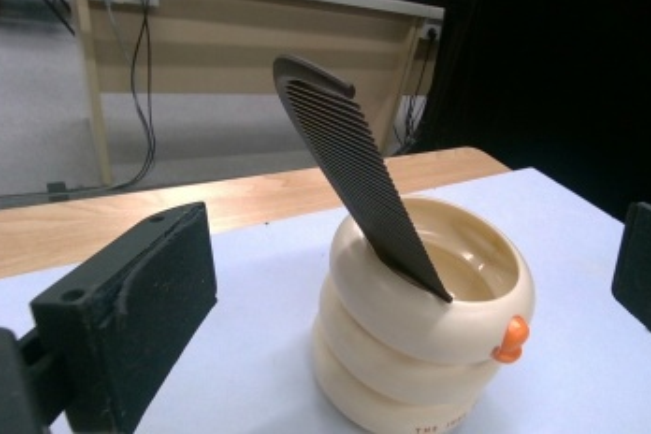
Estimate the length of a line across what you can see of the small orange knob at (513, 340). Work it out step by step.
Actual size ≈ 2.2 cm
Edges: (501, 363), (525, 319)
Size in the image = sqrt((525 - 501)^2 + (363 - 319)^2) = 50 px
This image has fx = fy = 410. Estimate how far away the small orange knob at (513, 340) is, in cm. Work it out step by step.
Distance = focal length * actual size / size in the image = 410 * 2.2 / 50 = 18.0 cm
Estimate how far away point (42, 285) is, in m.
0.246
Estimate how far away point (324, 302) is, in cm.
21.2
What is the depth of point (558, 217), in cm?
46.2
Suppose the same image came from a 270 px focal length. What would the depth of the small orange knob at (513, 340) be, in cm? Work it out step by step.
Distance = focal length * actual size / size in the image = 270 * 2.2 / 50 = 11.9 cm
